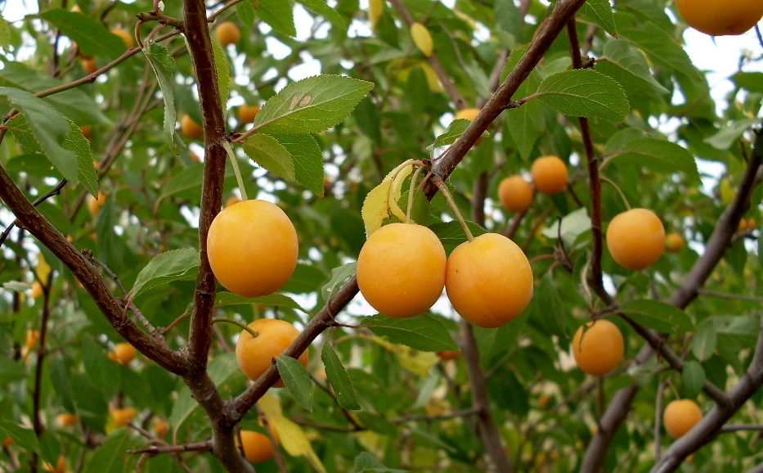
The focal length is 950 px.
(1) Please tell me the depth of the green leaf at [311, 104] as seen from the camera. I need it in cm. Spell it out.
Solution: Twenty-seven centimetres.
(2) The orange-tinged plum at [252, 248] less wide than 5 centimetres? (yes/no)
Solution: Yes.
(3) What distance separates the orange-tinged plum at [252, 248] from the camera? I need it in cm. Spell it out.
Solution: Twenty-six centimetres.
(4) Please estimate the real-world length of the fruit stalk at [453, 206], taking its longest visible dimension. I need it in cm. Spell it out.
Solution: Two centimetres.
